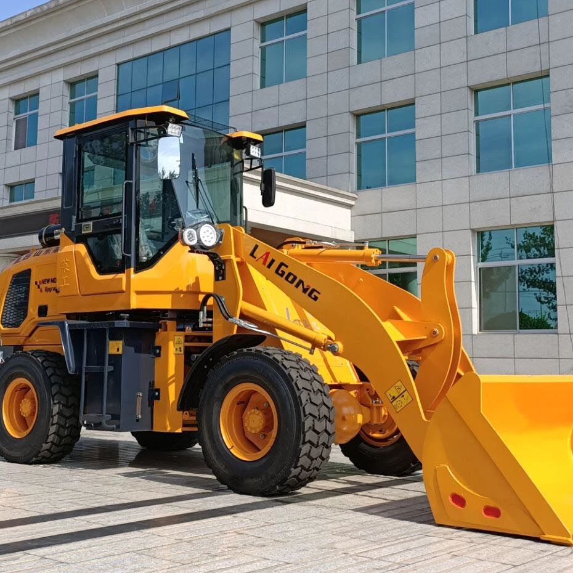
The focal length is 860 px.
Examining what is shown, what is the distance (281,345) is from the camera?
7299 millimetres

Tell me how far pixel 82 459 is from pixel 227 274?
3.01 metres

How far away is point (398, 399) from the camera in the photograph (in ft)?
20.0

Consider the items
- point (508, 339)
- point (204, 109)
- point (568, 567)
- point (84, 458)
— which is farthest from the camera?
point (204, 109)

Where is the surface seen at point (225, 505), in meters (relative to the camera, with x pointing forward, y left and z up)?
(6.40, 0.45, -1.61)

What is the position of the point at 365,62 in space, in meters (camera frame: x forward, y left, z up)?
(23.70, -2.21, 6.25)

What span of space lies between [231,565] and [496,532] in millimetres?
1835

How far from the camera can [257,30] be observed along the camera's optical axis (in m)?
26.3

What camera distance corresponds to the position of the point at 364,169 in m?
23.7

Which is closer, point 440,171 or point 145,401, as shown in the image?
point 145,401

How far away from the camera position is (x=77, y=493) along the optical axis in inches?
273

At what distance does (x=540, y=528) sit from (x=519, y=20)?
18.1 m

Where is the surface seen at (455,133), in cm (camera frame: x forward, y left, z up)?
(2169, -428, 389)

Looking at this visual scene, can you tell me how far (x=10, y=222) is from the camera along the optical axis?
88.8 ft

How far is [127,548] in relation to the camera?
502 cm

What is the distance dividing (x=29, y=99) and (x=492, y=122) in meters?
20.4

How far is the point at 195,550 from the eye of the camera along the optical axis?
16.3 ft

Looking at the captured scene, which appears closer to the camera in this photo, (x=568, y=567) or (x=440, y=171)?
(x=568, y=567)

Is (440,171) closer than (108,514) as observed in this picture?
No

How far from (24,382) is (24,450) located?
0.67m

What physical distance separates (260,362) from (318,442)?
2.52 ft

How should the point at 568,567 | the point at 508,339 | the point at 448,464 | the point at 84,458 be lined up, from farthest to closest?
the point at 508,339
the point at 84,458
the point at 448,464
the point at 568,567

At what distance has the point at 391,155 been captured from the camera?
23175 millimetres
